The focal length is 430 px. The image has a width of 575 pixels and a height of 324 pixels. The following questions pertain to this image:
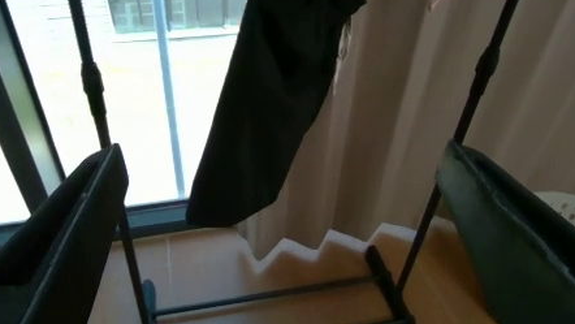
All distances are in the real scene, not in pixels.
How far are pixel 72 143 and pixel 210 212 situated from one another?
825 millimetres

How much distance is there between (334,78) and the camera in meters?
1.04

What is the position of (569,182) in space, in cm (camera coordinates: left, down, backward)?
(-105.2, 8.0, -166.7)

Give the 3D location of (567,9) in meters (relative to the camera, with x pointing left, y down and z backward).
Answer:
(-0.696, -0.379, -1.120)

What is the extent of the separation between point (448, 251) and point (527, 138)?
455 mm

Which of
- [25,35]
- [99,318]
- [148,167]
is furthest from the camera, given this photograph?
[148,167]

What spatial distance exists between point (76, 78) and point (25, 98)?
150mm

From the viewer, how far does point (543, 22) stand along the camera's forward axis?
1.14m

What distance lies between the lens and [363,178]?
1337 mm

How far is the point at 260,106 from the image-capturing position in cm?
61.5

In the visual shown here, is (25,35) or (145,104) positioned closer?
(25,35)

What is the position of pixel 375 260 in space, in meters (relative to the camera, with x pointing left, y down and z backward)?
(-0.292, 0.332, -1.442)

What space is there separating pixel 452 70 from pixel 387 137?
0.794ft

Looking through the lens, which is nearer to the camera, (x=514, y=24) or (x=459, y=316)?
(x=514, y=24)

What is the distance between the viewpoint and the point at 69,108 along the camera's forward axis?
1.19m

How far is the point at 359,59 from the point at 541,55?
19.41 inches

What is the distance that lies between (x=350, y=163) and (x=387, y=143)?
146 mm

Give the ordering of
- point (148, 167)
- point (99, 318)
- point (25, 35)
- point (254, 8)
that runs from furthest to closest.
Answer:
point (148, 167) > point (99, 318) > point (25, 35) > point (254, 8)

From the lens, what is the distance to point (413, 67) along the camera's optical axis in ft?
3.55

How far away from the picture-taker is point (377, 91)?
3.806ft

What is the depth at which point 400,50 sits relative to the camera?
1.07 m

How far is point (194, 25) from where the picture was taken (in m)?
1.17

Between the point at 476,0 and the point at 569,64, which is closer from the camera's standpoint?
the point at 476,0
